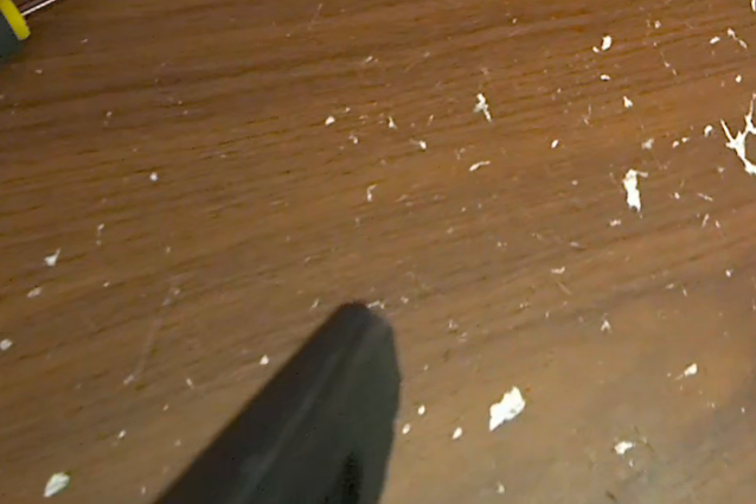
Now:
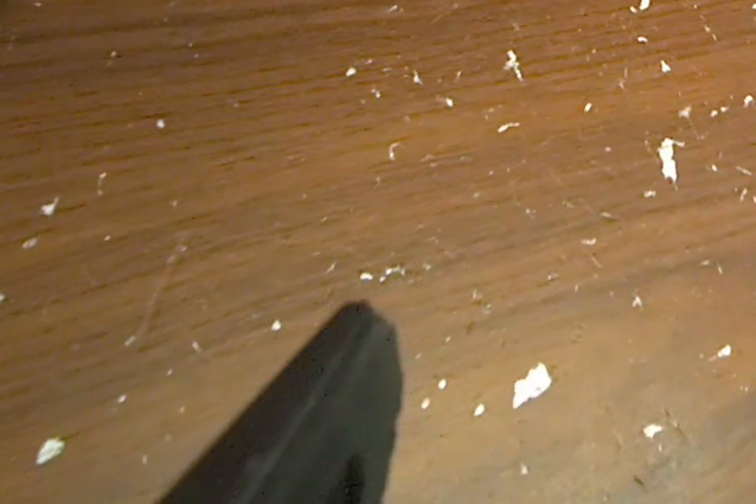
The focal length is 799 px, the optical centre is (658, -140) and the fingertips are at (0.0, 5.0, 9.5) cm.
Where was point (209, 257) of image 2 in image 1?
[201, 298]
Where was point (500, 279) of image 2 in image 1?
[474, 309]
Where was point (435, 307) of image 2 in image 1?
[413, 338]
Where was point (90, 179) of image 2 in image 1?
[89, 231]
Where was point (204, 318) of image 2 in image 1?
[197, 355]
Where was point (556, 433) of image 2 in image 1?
[530, 453]
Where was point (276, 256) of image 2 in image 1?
[263, 295]
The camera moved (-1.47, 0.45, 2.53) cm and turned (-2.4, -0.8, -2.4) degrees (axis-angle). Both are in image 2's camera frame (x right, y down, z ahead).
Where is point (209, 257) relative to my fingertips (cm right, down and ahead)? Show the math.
In image 1: (201, 298)
Lens distortion: small, but non-square pixels can throw off triangulation
Depth by eye ~ 22.2 cm
Right of the camera ~ -12.5 cm
Down from the camera ~ 10.2 cm
Offset = (right, down, depth) - fingertips = (-12.5, 10.2, 22.2) - (0.0, 5.0, 9.5) = (-12.5, 5.2, 12.7) cm
Between the fingers? no
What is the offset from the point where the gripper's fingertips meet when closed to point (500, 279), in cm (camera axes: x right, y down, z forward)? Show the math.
In image 1: (474, 309)
Lens distortion: small
With the camera's turn undone = (474, 309) rotated by (2.4, 0.8, 2.4) degrees = (472, 257)
Shift in x = 472 - 500 = -28 px
Pixels from centre = 472 - 658 = -186 px
Depth = (focal length * move right - pixels from centre * move ahead) / shift = (799 * (-1.47) - (-186) * 2.53) / (-28) = (-1174.53 - (-470.58)) / (-28) = -703.95 / (-28) = 25.1 cm
Right of the camera ~ -4.9 cm
Down from the camera ~ 12.2 cm
Offset = (right, down, depth) - fingertips = (-4.9, 12.2, 25.1) - (0.0, 5.0, 9.5) = (-4.9, 7.2, 15.6) cm
Between the fingers? no
